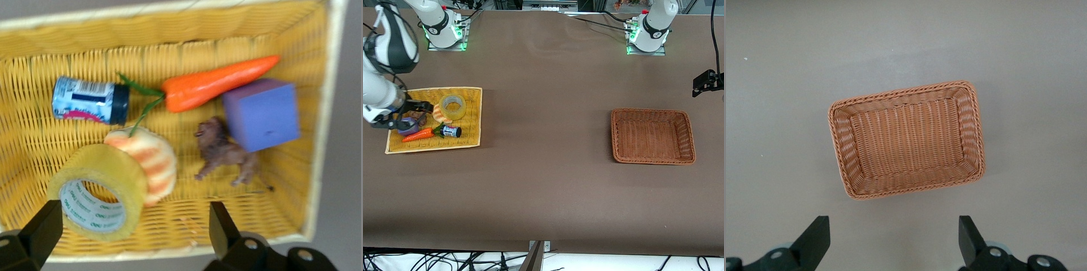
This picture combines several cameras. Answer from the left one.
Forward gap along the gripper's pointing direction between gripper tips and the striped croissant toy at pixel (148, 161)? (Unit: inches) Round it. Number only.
5
